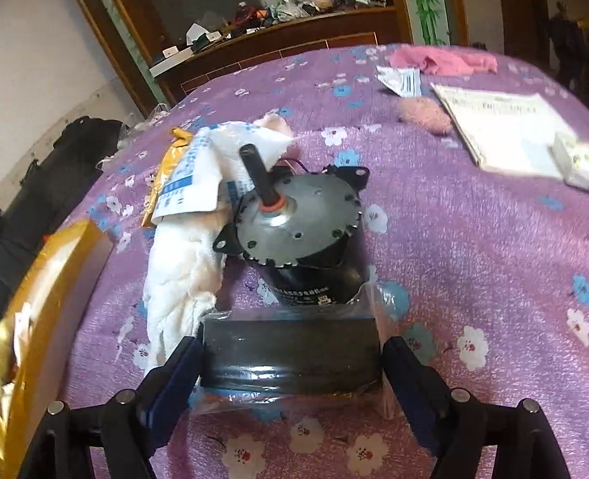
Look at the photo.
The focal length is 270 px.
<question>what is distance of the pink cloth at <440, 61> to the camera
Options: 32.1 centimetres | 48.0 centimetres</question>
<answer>32.1 centimetres</answer>
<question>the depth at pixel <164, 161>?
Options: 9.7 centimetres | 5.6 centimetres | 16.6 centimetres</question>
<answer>16.6 centimetres</answer>
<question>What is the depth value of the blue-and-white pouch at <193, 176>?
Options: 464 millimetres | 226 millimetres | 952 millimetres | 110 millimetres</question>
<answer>110 millimetres</answer>
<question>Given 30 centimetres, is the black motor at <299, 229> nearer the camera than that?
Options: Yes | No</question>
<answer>Yes</answer>
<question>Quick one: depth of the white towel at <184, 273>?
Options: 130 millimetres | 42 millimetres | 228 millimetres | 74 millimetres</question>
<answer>130 millimetres</answer>
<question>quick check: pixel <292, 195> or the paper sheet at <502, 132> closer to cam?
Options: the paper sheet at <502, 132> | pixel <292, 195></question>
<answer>pixel <292, 195></answer>
